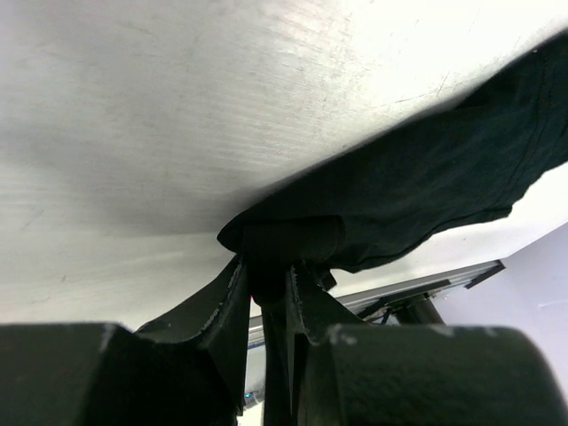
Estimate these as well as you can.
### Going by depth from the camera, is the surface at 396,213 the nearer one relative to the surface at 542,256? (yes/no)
yes

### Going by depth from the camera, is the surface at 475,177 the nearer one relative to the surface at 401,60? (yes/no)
no

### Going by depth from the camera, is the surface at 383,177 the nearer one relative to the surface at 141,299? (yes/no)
yes

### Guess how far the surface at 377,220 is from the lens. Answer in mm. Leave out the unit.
186

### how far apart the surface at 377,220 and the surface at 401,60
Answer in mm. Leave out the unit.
94

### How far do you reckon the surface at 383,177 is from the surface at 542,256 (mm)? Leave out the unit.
706

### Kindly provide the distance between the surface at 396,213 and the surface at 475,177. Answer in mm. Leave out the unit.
54

